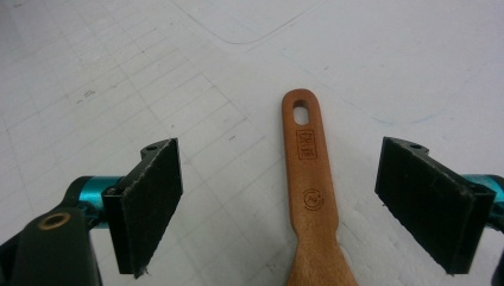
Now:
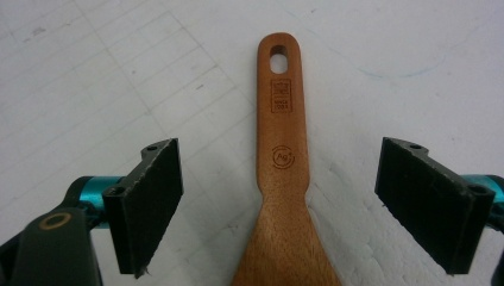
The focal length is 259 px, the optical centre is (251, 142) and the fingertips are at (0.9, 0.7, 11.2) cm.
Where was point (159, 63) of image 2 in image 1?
[195, 118]
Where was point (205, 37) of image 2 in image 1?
[233, 94]
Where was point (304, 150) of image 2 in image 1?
[331, 193]
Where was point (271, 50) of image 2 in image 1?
[293, 104]
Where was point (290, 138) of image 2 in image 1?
[318, 182]
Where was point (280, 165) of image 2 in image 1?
[311, 207]
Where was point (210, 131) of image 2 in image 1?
[244, 177]
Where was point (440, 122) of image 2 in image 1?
[450, 162]
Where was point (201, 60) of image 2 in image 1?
[231, 114]
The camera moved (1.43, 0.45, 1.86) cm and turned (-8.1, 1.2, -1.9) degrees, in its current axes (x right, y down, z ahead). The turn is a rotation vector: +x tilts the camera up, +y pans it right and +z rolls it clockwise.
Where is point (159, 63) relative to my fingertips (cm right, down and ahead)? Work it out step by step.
Match in image 1: (195, 118)
Lens distortion: small
Corrected for the turn = (195, 118) rotated by (8.1, -1.2, 1.9) degrees = (189, 78)
Disparity in x = 189 - 159 = 30 px
Pixels from centre = 189 - 251 = -62 px
Depth = (focal length · move right - pixels from centre · move ahead) / disparity = (259 · 1.43 - (-62) · 1.86) / 30 = (370.37 - (-115.32)) / 30 = 485.69 / 30 = 16.2 cm
Right of the camera = (x - centre x) · depth / focal length = (159 - 251) · 16.2 / 259 = -5.8 cm
Down from the camera = (y - centre y) · depth / focal length = (63 - 142) · 16.2 / 259 = -4.9 cm
From the fingertips = (right, down, depth) - fingertips = (-5.8, -4.9, 16.2) - (0.9, 0.7, 11.2) = (-6.7, -5.6, 5.0) cm
Between the fingers? no
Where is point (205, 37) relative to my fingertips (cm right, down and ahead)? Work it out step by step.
Match in image 1: (233, 94)
Lens distortion: small
Corrected for the turn = (233, 94) rotated by (8.1, -1.2, 1.9) degrees = (229, 54)
Disparity in x = 229 - 205 = 24 px
Pixels from centre = 229 - 251 = -22 px
Depth = (focal length · move right - pixels from centre · move ahead) / disparity = (259 · 1.43 - (-22) · 1.86) / 24 = (370.37 - (-40.92)) / 24 = 411.29 / 24 = 17.1 cm
Right of the camera = (x - centre x) · depth / focal length = (205 - 251) · 17.1 / 259 = -3.0 cm
Down from the camera = (y - centre y) · depth / focal length = (37 - 142) · 17.1 / 259 = -6.9 cm
From the fingertips = (right, down, depth) - fingertips = (-3.0, -6.9, 17.1) - (0.9, 0.7, 11.2) = (-3.9, -7.6, 5.9) cm
Between the fingers? no
